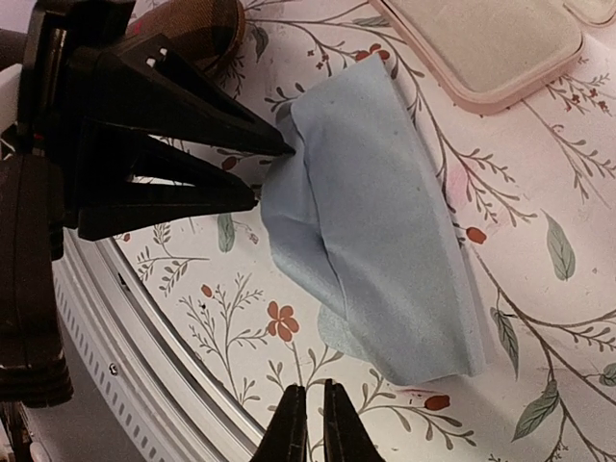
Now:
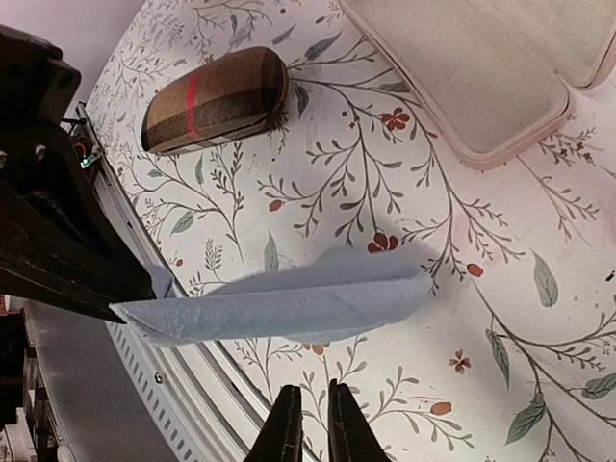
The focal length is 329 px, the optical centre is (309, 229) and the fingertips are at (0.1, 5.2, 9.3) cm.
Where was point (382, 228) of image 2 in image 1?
[359, 184]
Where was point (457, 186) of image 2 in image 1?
[451, 133]
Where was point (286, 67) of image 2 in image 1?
[243, 8]
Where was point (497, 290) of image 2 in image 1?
[503, 260]
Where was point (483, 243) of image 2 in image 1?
[485, 203]
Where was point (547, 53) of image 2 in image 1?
out of view
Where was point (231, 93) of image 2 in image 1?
[177, 36]
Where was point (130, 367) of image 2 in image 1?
[86, 357]
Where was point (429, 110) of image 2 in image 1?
[417, 43]
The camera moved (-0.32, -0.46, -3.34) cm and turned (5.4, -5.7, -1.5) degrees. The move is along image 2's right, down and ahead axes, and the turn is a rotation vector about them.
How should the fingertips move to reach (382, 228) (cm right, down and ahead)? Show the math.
Same point in image 1: (359, 184)
Lens distortion: small
Corrected for the turn = (359, 184) rotated by (-5.4, 5.7, 1.5) degrees = (393, 216)
Shift in y = 216 - 228 = -12 px
Pixels from centre = 216 - 229 = -13 px
Depth = (focal length * move down - pixels from centre * move ahead) / shift = (329 * (-0.46) - (-13) * (-3.34)) / (-12) = (-151.34 - 43.42) / (-12) = -194.76 / (-12) = 16.2 cm
Right of the camera = (x - centre x) * depth / focal length = (382 - 309) * 16.2 / 329 = 3.6 cm
Down from the camera = (y - centre y) * depth / focal length = (228 - 229) * 16.2 / 329 = 0.0 cm
Offset = (right, down, depth) - fingertips = (3.6, 0.0, 16.2) - (0.1, 5.2, 9.3) = (3.5, -5.2, 6.9) cm
If I closed now, would that point be between the fingertips? no
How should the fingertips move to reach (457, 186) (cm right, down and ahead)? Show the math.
Same point in image 1: (451, 133)
Lens distortion: large, but it mostly cancels out here
Corrected for the turn = (451, 133) rotated by (-5.4, 5.7, 1.5) degrees = (490, 166)
Shift in x = 490 - 457 = 33 px
Pixels from centre = 490 - 309 = 181 px
Depth = (focal length * move right - pixels from centre * move ahead) / shift = (329 * (-0.32) - 181 * (-3.34)) / 33 = (-105.28 - (-604.54)) / 33 = 499.26 / 33 = 15.1 cm
Right of the camera ~ 7.4 cm
Down from the camera ~ -2.1 cm
Offset = (right, down, depth) - fingertips = (7.4, -2.1, 15.1) - (0.1, 5.2, 9.3) = (7.3, -7.3, 5.8) cm
If I closed now, would that point be between the fingertips? no
